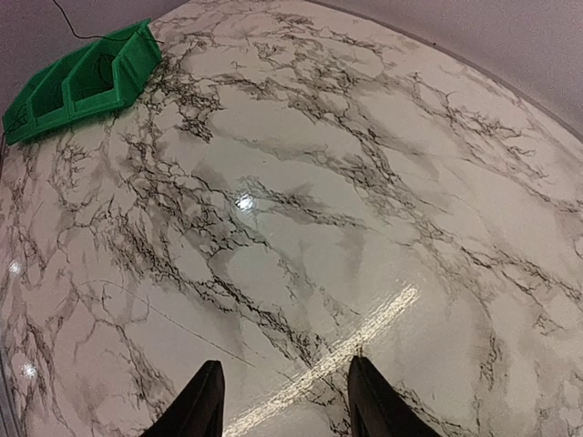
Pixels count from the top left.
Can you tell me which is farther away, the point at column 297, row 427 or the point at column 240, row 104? It's the point at column 240, row 104.
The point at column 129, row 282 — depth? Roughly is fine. Maybe 27 cm.
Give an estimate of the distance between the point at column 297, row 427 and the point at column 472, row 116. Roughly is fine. Straight line: 34 cm.
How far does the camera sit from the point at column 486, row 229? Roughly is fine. The point at column 486, row 229 sits about 23 cm away.
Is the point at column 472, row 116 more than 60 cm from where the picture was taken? No
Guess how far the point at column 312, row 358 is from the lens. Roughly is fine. Maybe 21 cm.
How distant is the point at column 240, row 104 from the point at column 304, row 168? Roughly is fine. Roughly 14 cm.
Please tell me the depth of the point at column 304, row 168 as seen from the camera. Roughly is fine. The point at column 304, row 168 sits about 30 cm away.
